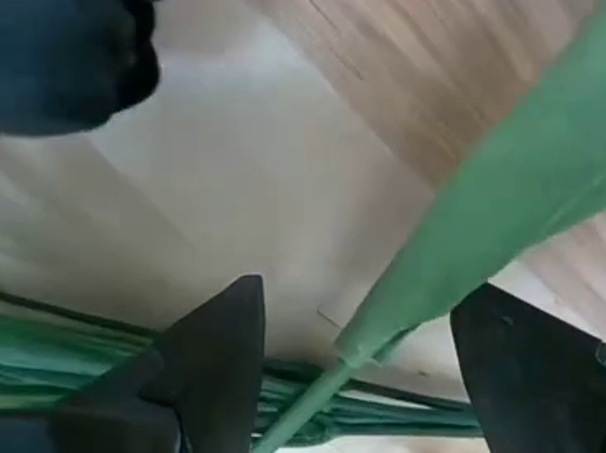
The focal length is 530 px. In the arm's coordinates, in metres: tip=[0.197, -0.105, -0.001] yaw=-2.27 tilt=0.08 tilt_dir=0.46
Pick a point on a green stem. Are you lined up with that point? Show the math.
Green stem: pixel (345, 352)
Where the gripper would land: (357, 275)
Error right in the picture ≈ -0.003 m
Error up in the picture ≈ -0.014 m
Picture right, in the arm's axes = (cos(yaw), sin(yaw)) = (cos(-2.27), sin(-2.27)) = (-0.644, -0.765)
Picture up, in the arm's axes = (-sin(yaw), cos(yaw)) = (0.765, -0.644)
Move = error right × picture right + error up × picture up = -0.003 × (-0.644, -0.765) + (-0.014) × (0.765, -0.644) = (-0.009, 0.011) m
New position = tip + move = (0.197, -0.105) + (-0.009, 0.011) = (0.188, -0.094) m
Distance to move = √((-0.009)² + 0.011²) = 0.014 m
Lined up (within 0.02 m)? 0.014 < 0.02, so yes
